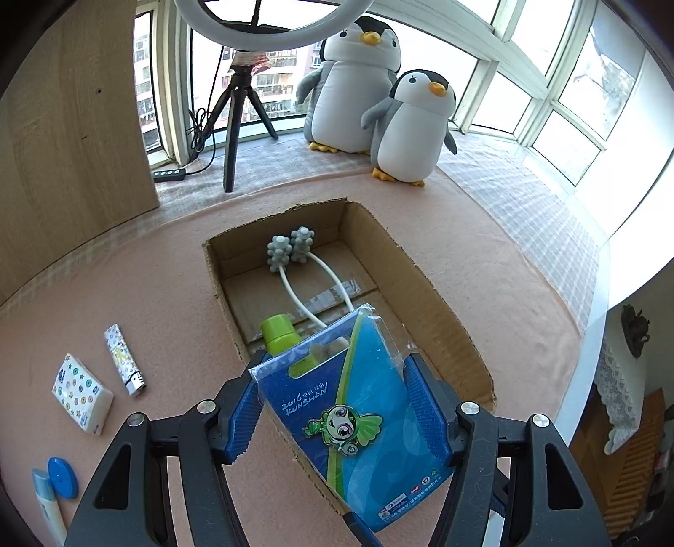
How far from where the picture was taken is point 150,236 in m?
0.28

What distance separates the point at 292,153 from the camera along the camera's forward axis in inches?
16.99

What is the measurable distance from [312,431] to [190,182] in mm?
410

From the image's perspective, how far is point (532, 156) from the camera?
3.164 feet

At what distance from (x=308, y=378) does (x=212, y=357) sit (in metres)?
0.17

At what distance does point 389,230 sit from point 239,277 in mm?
213

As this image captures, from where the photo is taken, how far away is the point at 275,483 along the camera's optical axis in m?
0.17

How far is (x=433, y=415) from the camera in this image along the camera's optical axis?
0.254ft

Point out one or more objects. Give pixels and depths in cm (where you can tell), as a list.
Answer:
- pink-covered worktop (148,294): 23.6 cm
- green-capped bottle (280,335): 21.3 cm
- blue badge card (345,404): 9.7 cm
- patterned tissue pack (81,393)
- pale tube (46,501)
- lighter (124,360): 18.4 cm

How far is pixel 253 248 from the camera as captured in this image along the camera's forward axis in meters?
0.25

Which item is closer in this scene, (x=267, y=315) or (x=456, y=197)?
(x=267, y=315)

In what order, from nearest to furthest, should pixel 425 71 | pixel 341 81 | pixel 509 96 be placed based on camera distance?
pixel 425 71 → pixel 341 81 → pixel 509 96

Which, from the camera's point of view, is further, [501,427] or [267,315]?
[267,315]

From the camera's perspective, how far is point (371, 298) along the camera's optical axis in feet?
0.93

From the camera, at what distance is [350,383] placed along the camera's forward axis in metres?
0.10

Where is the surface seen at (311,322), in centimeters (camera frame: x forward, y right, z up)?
(25.4, -2.7, -3.5)

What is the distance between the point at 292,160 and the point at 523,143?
4.684ft

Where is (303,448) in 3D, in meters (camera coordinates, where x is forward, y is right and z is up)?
(0.089, -0.014, -0.065)
